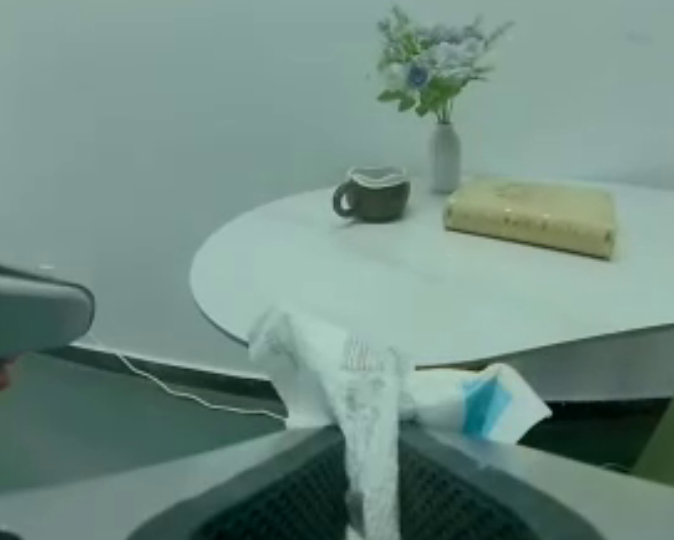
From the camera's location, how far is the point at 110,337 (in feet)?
4.384

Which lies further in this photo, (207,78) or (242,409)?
(242,409)

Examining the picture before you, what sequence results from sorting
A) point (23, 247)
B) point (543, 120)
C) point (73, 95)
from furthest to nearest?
point (23, 247)
point (73, 95)
point (543, 120)

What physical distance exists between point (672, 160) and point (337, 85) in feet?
2.596

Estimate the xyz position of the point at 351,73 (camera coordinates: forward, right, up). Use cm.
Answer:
(74.4, 2.7, 42.1)

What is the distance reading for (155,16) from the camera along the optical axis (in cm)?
76.5

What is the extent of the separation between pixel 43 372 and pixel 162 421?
2.331ft

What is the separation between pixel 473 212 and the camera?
47.5cm

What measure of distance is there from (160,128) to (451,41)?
751mm

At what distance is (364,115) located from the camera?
781 mm

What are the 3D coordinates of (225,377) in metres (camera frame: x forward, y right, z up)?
(1.266, -0.387, -0.369)

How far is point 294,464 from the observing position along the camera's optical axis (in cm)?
8.6

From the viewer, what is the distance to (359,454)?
0.102m

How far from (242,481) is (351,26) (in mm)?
835

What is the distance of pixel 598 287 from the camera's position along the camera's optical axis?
13.59 inches

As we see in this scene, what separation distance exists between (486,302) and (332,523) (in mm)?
292

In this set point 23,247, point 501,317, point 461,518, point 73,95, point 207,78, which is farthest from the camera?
point 23,247

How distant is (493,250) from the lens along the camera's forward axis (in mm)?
445

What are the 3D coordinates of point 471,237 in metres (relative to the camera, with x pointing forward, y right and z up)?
(0.483, 0.180, 0.043)

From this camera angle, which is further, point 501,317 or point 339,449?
point 501,317

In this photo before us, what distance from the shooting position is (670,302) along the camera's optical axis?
0.303m

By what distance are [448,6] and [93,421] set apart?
163.2 centimetres

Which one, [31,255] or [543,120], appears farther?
[31,255]
